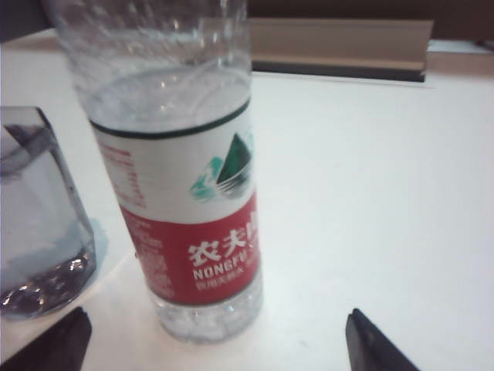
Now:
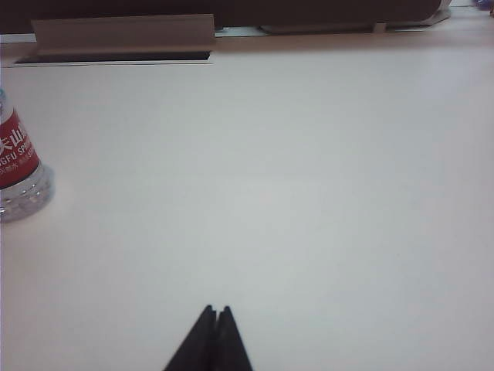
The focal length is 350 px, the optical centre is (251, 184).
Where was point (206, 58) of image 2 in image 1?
[422, 79]
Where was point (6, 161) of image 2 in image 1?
[231, 266]
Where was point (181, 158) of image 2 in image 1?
[465, 265]
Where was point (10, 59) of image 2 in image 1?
[175, 59]
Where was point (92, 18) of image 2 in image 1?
[272, 18]
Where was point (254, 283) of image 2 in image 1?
out of view
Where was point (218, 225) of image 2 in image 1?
out of view
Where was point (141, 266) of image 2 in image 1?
out of view
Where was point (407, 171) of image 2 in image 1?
out of view
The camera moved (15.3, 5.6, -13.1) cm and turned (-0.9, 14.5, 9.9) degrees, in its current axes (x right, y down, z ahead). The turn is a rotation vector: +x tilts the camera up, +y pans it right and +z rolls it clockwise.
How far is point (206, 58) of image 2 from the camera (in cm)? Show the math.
In image 1: (422, 79)
Lens distortion: small
Without the rotation = (422, 79) rotated by (0.9, -14.5, -9.9) degrees = (305, 63)
Disparity in x = 305 - 206 = 99 px
Pixels from centre = 305 - 251 = 54 px
Depth = (focal length * move right - pixels from centre * move ahead) / disparity = (350 * 15.3 - 54 * (-13.1)) / 99 = (5355 - (-707.4)) / 99 = 6062.4 / 99 = 61.2 cm
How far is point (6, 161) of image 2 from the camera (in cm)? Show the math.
In image 1: (231, 266)
Lens distortion: small
Without the rotation = (231, 266) rotated by (0.9, -14.5, -9.9) degrees = (154, 274)
Disparity in x = 154 - 6 = 148 px
Pixels from centre = 154 - 251 = -97 px
Depth = (focal length * move right - pixels from centre * move ahead) / disparity = (350 * 15.3 - (-97) * (-13.1)) / 148 = (5355 - 1270.7) / 148 = 4084.3 / 148 = 27.6 cm
